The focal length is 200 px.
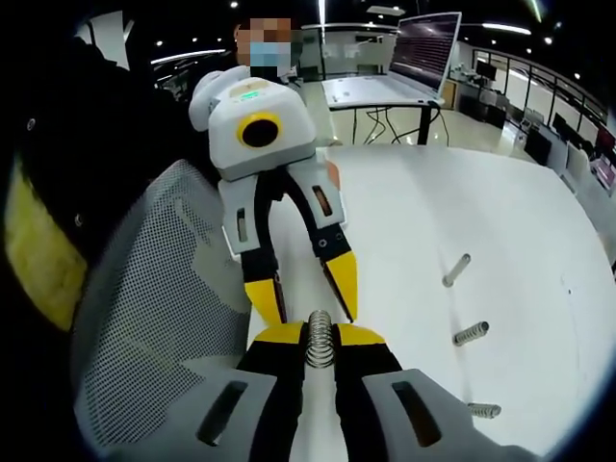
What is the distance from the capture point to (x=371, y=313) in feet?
0.71

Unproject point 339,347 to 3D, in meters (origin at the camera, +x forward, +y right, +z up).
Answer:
(0.081, 0.010, -0.050)

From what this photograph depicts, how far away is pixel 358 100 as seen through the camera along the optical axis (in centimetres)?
34.0

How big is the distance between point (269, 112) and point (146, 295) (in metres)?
0.20

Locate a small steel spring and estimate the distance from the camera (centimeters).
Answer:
(320,341), 10.5 centimeters

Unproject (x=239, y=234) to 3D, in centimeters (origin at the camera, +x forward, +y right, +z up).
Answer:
(14.1, -5.5, 0.1)

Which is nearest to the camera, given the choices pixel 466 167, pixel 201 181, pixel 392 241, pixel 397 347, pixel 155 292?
pixel 155 292

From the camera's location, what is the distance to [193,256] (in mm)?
209

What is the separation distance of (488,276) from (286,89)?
12.93 inches

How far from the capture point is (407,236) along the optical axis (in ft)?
0.92

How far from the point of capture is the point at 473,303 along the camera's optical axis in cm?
19.8

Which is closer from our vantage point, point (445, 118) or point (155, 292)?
point (155, 292)

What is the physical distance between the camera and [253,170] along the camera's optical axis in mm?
144

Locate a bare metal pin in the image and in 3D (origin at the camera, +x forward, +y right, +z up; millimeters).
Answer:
[457,269], at (195, 166, -40)

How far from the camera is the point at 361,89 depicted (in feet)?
1.33

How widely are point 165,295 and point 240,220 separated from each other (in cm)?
12.8

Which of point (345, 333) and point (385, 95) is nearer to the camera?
point (345, 333)

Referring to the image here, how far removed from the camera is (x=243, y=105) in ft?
0.31

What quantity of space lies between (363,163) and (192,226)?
1.168 feet
